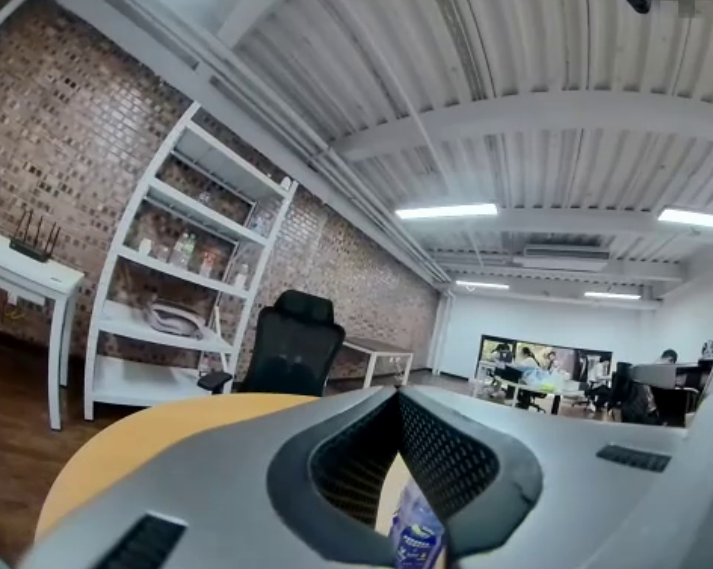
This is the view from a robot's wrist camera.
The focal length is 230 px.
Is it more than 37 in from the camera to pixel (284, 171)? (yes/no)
Yes

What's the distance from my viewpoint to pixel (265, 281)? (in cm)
215.9 cm

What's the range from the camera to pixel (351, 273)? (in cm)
304.0 cm

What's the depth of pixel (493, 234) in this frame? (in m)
3.037 m

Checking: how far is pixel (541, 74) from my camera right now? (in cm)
82.6 cm

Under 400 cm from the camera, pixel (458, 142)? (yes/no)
Yes

